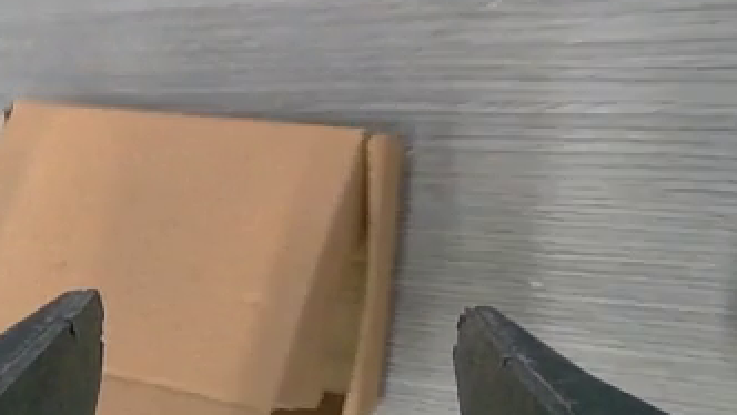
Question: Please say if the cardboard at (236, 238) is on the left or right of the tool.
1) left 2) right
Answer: 1

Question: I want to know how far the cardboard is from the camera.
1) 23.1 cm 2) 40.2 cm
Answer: 1

